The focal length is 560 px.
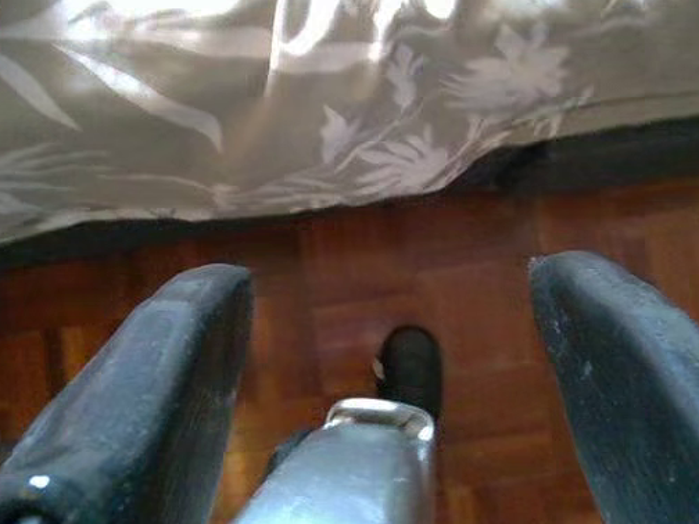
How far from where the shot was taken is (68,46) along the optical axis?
27.4 cm

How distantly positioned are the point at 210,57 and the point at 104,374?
0.250m

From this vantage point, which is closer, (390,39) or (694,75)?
(390,39)

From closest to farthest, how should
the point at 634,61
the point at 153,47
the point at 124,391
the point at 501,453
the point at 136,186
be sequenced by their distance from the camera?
1. the point at 124,391
2. the point at 153,47
3. the point at 634,61
4. the point at 136,186
5. the point at 501,453

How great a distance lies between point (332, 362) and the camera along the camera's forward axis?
0.704 meters

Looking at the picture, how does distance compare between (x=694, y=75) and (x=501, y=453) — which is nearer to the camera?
(x=694, y=75)

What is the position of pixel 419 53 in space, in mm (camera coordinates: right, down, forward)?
(38, -114, 297)

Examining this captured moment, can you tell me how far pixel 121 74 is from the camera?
28.6 centimetres

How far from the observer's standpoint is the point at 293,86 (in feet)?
0.983

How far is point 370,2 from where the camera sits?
0.265 meters

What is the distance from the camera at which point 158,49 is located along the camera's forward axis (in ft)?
0.907

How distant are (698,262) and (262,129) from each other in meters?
0.597

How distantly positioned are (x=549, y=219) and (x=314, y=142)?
1.406ft

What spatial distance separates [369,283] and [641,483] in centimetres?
63.5

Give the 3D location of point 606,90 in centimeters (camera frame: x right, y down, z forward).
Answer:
(18.2, -12.1, 37.7)

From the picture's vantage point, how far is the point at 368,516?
18.9 centimetres

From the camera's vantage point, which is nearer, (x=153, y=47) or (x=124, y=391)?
(x=124, y=391)

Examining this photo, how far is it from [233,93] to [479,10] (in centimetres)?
13.8

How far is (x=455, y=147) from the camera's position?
0.414m

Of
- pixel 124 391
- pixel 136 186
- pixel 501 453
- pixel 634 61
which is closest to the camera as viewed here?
pixel 124 391

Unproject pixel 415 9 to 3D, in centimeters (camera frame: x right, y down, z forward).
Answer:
(3.3, -12.6, 27.0)

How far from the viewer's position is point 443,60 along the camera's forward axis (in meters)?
0.309

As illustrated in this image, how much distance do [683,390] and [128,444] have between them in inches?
2.35
